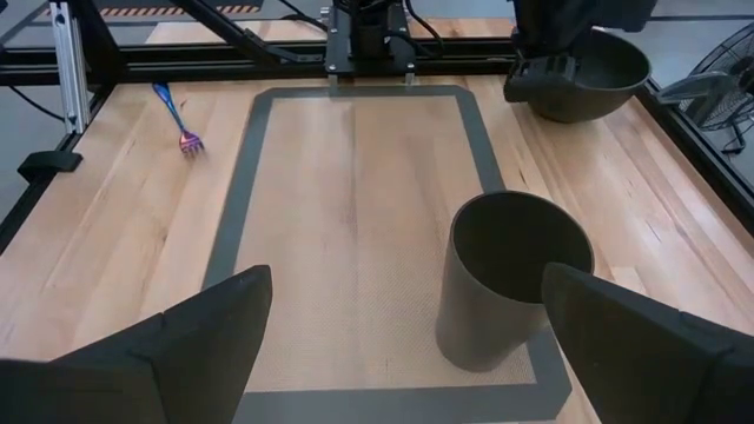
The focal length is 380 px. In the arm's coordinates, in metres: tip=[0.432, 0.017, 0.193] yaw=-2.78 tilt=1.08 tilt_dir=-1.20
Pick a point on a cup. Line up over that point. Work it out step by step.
Cup: at (510, 280)
Spot straight below the gripper: below the image
Error right in the image ≈ 0.086 m
Error up in the image ≈ 0.087 m
Image right, in the arm's axes = (cos(yaw), sin(yaw)) = (cos(-2.78), sin(-2.78)) = (-0.935, -0.354)
Image up, in the arm's axes = (-sin(yaw), cos(yaw)) = (0.354, -0.935)
Move = error right × image right + error up × image up = 0.086 × (-0.935, -0.354) + 0.087 × (0.354, -0.935) = (-0.050, -0.112) m
Target = tip + move = (0.432, 0.017) + (-0.050, -0.112) = (0.382, -0.095) m
Distance to move = √((-0.050)² + (-0.112)²) = 0.123 m
Lined up to begin with (within 0.02 m)? 0.123 ≥ 0.02, so no
